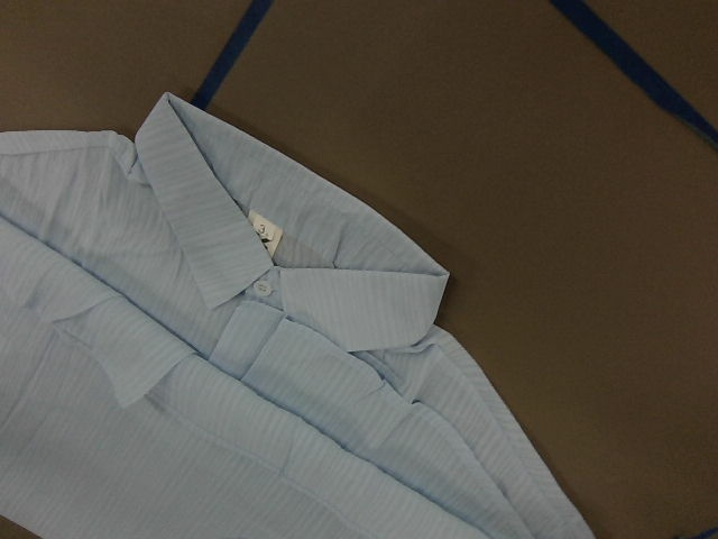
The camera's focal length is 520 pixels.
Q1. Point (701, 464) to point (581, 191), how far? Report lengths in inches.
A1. They're about 6.9 inches apart.

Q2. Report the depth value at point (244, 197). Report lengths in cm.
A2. The depth is 32.1 centimeters.

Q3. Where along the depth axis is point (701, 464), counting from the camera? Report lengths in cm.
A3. 29.6 centimeters.

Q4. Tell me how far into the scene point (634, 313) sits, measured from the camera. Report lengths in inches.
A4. About 11.1 inches.

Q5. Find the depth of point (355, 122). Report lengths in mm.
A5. Roughly 291 millimeters.

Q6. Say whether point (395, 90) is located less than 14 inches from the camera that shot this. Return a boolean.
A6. True

